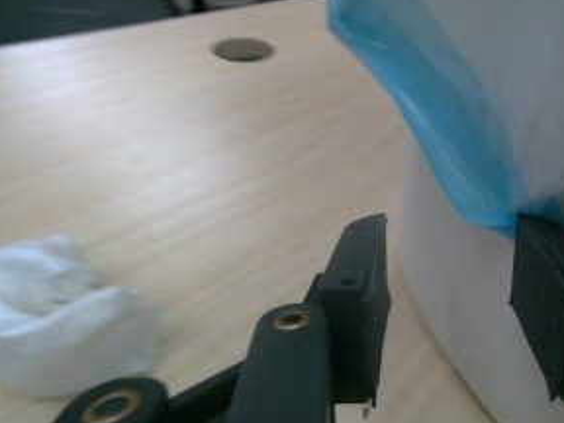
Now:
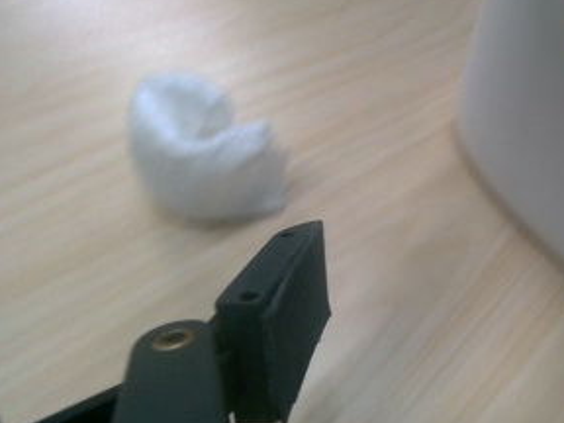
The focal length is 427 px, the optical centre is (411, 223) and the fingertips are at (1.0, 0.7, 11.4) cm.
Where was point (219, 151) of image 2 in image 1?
[63, 324]
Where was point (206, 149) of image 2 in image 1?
[46, 325]
